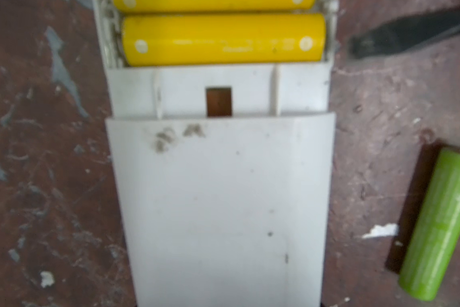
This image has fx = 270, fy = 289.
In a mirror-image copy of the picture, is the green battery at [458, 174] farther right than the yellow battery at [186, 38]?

no

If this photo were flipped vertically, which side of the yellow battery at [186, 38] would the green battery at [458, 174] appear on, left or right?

right

